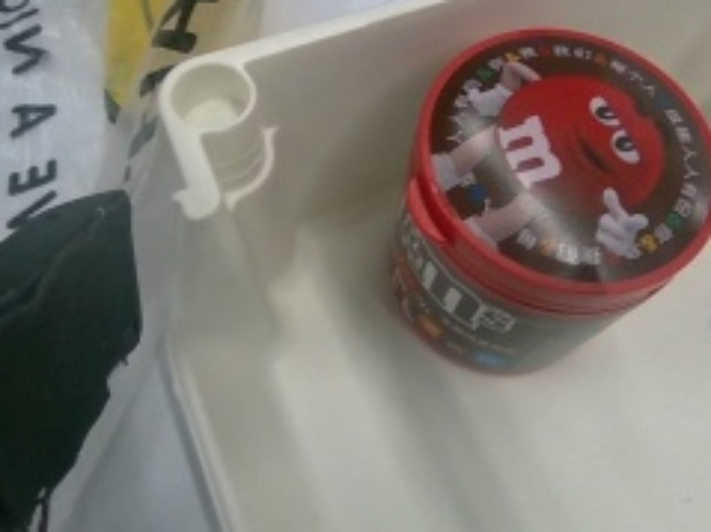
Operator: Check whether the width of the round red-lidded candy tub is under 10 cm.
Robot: yep
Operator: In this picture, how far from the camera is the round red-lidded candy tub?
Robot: Judging by eye, the round red-lidded candy tub is 12.6 cm from the camera.
